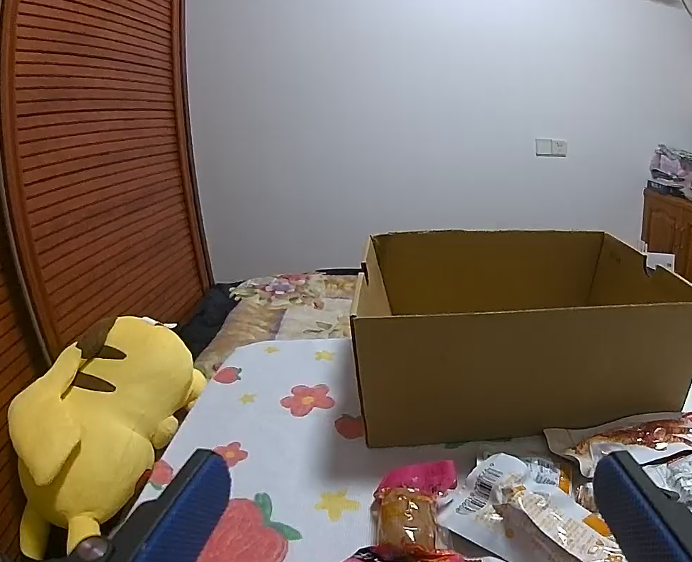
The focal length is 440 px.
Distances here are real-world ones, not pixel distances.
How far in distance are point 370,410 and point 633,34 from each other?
8.106ft

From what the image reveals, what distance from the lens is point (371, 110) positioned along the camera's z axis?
6.627 feet

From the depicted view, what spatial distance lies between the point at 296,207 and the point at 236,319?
117.6cm

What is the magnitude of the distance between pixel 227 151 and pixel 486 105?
1322mm

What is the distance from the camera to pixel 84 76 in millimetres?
716

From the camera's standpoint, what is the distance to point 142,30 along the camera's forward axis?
90.4 cm

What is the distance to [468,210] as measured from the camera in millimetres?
2141

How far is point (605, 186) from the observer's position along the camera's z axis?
199.8cm

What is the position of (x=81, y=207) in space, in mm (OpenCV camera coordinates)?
(-535, -159, 748)

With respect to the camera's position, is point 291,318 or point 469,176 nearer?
point 291,318

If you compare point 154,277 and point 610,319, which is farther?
point 154,277

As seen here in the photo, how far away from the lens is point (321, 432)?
0.37 meters

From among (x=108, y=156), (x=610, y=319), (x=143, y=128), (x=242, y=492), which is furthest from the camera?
(x=143, y=128)

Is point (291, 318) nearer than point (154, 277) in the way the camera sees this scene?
No

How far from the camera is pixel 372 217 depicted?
2205 millimetres

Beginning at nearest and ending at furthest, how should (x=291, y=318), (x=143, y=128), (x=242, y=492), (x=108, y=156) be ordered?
(x=242, y=492) → (x=108, y=156) → (x=143, y=128) → (x=291, y=318)

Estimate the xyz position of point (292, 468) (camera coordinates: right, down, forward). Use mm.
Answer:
(-47, 150, 327)

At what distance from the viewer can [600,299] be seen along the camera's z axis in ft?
1.56

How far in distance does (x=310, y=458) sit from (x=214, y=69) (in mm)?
2196

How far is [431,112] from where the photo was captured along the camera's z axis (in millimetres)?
1993

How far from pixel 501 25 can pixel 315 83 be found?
0.96 meters

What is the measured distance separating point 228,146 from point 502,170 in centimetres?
140.5

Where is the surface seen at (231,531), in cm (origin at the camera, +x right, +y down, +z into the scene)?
(-8.9, 17.4, 26.6)
